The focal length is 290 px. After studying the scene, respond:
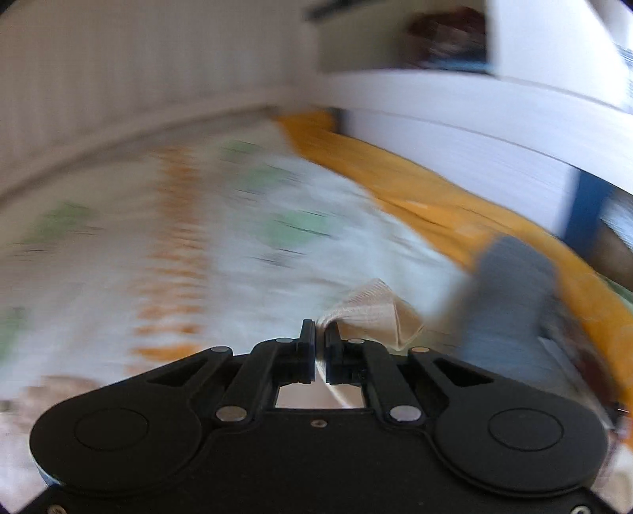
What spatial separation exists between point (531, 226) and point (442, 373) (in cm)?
43.7

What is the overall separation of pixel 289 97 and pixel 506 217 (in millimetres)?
911

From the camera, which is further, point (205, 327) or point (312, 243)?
point (312, 243)

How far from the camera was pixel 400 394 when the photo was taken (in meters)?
0.06

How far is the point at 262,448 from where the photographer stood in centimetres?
4.6

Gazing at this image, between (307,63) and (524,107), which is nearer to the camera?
(524,107)

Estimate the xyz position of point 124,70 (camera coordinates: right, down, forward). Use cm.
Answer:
(-68.3, -65.8, 70.0)

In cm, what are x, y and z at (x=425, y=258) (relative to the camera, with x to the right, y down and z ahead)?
(13.8, -0.1, 37.5)

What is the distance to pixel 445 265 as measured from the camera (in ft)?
1.16

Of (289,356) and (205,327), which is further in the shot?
(205,327)

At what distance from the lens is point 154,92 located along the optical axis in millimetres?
802

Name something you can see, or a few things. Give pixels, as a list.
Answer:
- cream garment (371, 313)

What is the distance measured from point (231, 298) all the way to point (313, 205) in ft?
0.86

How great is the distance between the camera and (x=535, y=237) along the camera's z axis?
0.36 metres

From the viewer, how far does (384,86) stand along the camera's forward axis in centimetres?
60.1

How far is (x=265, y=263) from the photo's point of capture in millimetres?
415

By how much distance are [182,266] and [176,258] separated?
32mm

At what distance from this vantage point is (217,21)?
76.5 cm
